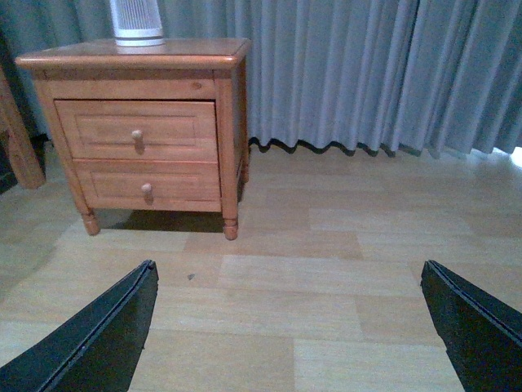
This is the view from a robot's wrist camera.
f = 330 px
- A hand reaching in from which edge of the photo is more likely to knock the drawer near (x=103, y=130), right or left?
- left
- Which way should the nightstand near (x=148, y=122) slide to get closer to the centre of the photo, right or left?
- right
